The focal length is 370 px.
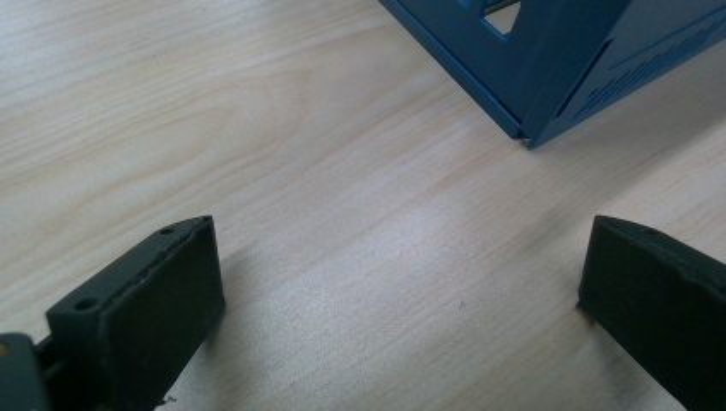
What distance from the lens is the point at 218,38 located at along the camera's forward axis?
14.6 centimetres

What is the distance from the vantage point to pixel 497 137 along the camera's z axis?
0.123 meters

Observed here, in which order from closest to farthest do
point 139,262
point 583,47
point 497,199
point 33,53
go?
point 139,262 → point 583,47 → point 497,199 → point 33,53

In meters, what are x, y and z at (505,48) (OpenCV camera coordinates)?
(0.042, -0.046, 0.108)

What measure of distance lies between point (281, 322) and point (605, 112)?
0.418 feet

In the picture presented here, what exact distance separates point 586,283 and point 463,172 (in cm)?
4.7

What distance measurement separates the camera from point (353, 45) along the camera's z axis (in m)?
0.144

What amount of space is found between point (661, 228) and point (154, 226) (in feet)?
0.492

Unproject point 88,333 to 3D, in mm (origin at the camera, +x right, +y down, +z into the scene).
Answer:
(-38, 18, 52)

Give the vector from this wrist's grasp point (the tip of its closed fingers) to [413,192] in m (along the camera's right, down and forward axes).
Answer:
(0.005, -0.010, 0.002)

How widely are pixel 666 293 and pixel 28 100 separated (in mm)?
192

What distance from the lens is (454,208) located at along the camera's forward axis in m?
0.112

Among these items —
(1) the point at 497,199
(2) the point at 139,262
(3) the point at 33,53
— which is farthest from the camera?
(3) the point at 33,53

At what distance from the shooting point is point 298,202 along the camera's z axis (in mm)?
113

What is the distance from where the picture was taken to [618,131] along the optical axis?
0.409 ft

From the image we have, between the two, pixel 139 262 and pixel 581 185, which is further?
pixel 581 185

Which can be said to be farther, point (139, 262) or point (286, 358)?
point (286, 358)

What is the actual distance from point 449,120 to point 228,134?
0.246ft

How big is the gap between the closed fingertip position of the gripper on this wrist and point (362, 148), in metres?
0.029

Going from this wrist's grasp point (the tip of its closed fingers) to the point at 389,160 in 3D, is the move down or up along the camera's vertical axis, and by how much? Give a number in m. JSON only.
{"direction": "up", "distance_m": 0.021}

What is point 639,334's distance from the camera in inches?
2.78

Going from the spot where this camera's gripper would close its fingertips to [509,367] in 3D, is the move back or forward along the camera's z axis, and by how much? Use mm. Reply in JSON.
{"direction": "back", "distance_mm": 21}

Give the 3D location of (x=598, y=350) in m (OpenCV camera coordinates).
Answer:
(0.060, 0.037, 0.094)

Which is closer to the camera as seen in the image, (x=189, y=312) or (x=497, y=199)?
(x=189, y=312)

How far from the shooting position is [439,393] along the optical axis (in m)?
0.089

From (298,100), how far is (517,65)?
0.072m

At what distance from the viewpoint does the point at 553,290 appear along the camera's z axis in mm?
100
